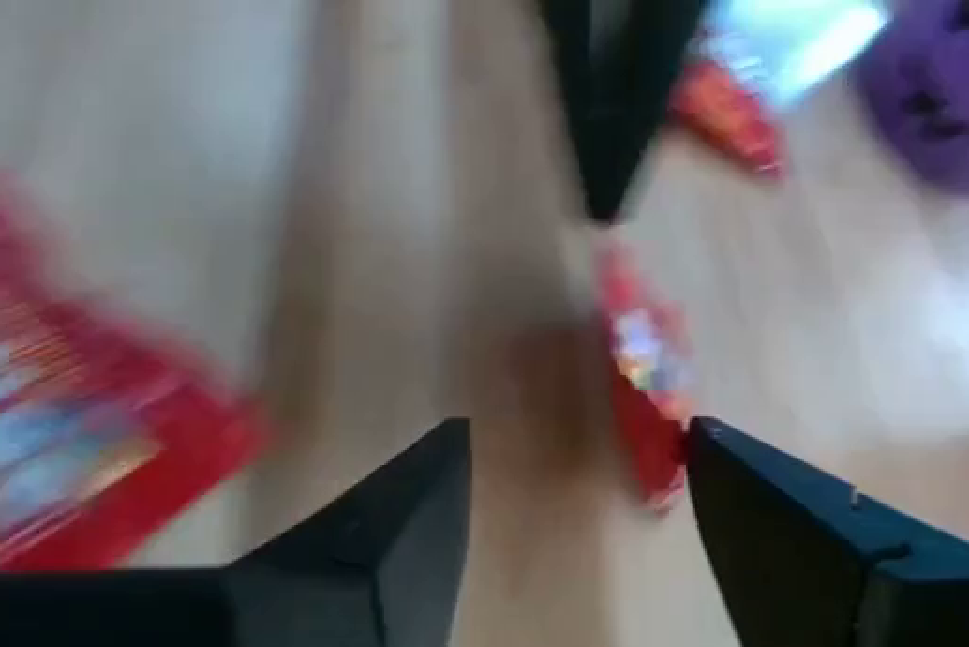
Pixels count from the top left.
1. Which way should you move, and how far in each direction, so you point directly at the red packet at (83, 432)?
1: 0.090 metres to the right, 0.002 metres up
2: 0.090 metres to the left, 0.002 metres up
2
